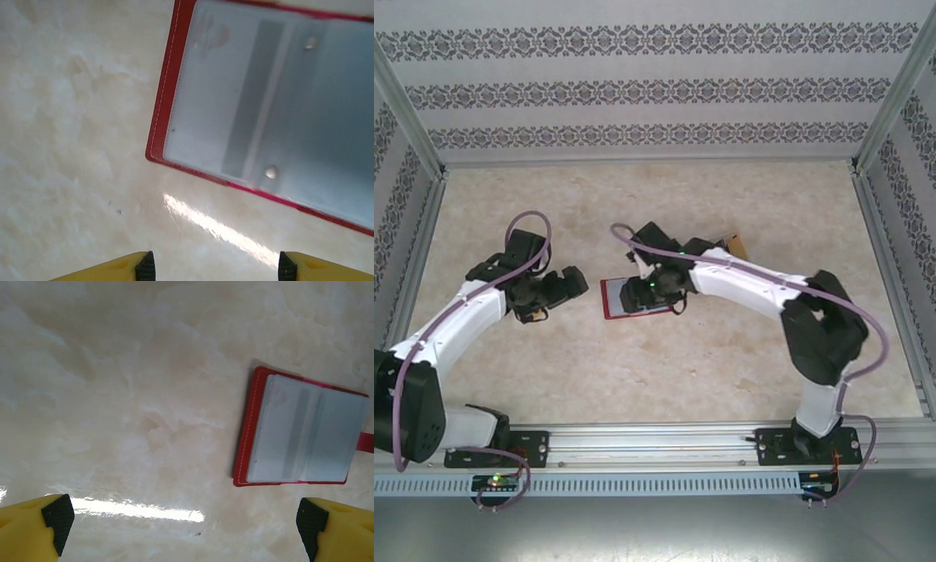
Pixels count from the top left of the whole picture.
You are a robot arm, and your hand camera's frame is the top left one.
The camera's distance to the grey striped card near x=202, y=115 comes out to 157 millimeters.
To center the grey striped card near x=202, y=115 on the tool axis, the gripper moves 8 millimeters to the left and 31 millimeters up.
